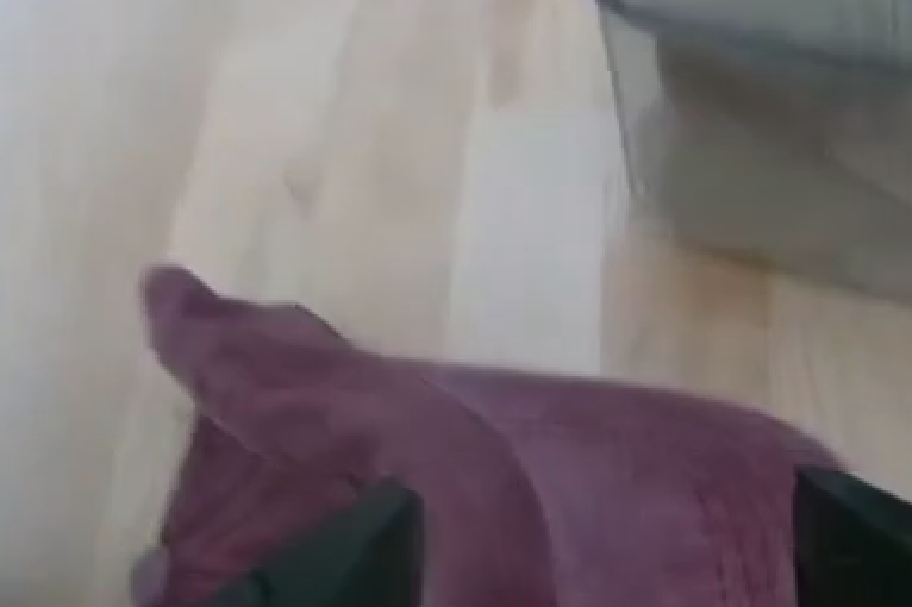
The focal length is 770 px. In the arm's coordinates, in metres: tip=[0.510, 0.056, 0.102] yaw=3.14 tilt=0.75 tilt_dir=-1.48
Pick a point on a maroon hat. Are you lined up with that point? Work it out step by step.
Maroon hat: at (636, 486)
Spot straight below the gripper: (603, 574)
Gap right in the picture ≈ 0.008 m
Gap up in the picture ≈ 0.016 m
Picture right, in the arm's axes = (cos(yaw), sin(yaw)) = (cos(3.14), sin(3.14)) = (-1.000, 0.002)
Picture up, in the arm's axes = (-sin(yaw), cos(yaw)) = (-0.002, -1.000)
Move = gap right × picture right + gap up × picture up = 0.008 × (-1.000, 0.002) + 0.016 × (-0.002, -1.000) = (-0.008, -0.016) m
New position = tip + move = (0.510, 0.056) + (-0.008, -0.016) = (0.502, 0.040) m
Distance to move = √((-0.008)² + (-0.016)²) = 0.018 m
Lined up (within 0.02 m)? 0.018 < 0.02, so yes
